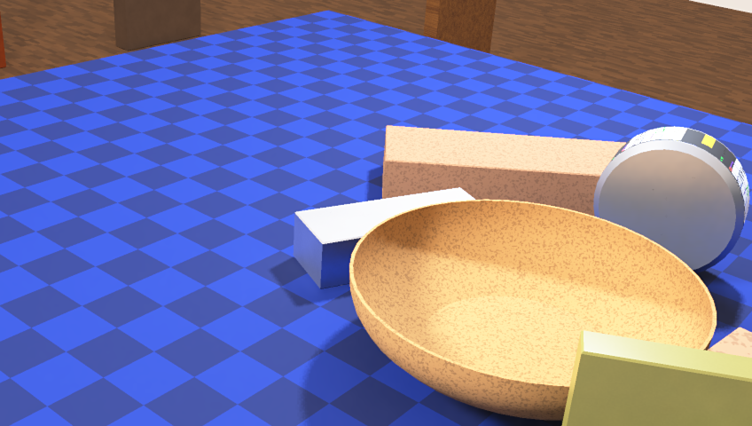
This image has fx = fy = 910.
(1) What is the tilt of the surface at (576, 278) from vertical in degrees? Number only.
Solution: 57
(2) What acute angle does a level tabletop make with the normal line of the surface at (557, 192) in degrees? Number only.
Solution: 0
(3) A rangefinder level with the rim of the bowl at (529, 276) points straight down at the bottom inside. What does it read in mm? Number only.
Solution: 40
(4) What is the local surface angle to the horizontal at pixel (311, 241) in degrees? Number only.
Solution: 90
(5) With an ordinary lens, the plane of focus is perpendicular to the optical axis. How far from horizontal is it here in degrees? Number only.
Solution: 64
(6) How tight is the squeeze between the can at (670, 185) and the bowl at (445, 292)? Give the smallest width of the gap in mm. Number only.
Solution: 40
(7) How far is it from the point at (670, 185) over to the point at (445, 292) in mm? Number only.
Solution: 146
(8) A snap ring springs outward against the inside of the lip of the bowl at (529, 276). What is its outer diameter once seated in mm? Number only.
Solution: 170
